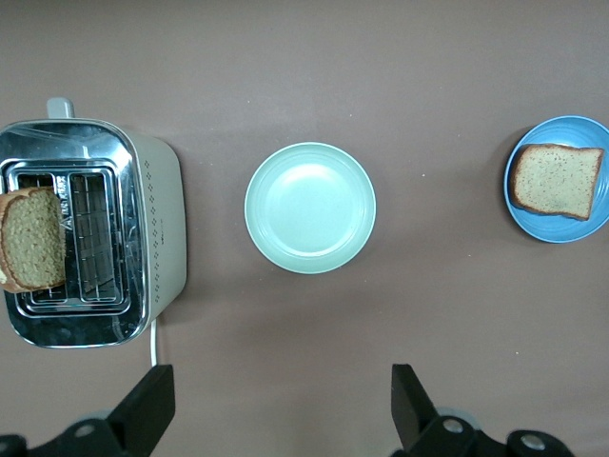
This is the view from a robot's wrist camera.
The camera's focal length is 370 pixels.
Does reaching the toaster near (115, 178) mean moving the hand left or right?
Left.

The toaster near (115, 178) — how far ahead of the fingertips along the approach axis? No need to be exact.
0.23 meters.

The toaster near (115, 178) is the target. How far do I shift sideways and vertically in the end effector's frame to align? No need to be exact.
0.19 meters to the left and 0.10 meters up.

